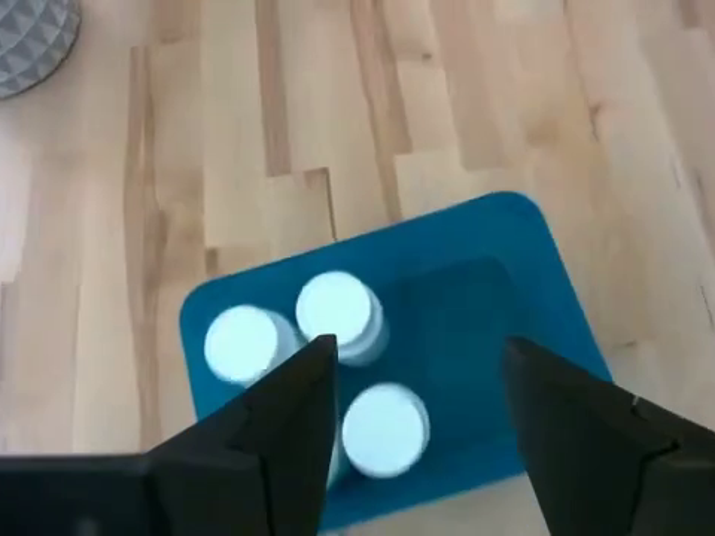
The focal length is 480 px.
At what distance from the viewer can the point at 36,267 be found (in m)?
0.339

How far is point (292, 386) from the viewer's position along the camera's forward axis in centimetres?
7.8

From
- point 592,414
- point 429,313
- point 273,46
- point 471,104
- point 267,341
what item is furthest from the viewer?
point 273,46

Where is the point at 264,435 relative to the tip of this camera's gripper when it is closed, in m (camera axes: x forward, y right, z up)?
(-0.046, -0.027, -0.001)

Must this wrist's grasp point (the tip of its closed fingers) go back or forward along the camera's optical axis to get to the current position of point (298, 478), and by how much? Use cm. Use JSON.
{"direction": "back", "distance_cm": 3.7}

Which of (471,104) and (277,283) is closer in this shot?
(277,283)

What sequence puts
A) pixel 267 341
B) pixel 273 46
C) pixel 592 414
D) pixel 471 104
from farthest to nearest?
1. pixel 273 46
2. pixel 471 104
3. pixel 267 341
4. pixel 592 414

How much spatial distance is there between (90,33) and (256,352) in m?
0.329

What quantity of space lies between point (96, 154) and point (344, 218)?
19.4 cm

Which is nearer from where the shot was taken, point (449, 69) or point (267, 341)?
point (267, 341)

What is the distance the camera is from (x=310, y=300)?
8.94 inches

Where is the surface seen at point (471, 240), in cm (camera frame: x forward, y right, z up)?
(28.9, 6.9, 1.7)

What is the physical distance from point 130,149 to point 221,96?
0.076 m

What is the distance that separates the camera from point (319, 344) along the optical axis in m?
0.099

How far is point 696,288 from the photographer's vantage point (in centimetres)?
27.3

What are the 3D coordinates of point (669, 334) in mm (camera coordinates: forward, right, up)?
(268, 180, -38)

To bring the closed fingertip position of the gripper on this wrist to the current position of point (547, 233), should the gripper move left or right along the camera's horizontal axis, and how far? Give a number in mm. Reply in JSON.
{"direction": "right", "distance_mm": 77}

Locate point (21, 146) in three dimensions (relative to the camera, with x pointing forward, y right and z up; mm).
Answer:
(370, -252, 91)

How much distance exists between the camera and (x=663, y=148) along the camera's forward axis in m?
0.299

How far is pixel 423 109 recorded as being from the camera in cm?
33.1

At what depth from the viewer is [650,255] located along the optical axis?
28.2 centimetres

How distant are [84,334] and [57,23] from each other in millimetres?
237

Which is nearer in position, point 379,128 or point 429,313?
point 429,313

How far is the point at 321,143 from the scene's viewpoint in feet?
1.097

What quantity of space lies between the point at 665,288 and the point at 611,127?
11.0 centimetres

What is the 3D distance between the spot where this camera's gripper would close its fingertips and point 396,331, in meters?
0.183

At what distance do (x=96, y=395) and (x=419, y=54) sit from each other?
314mm
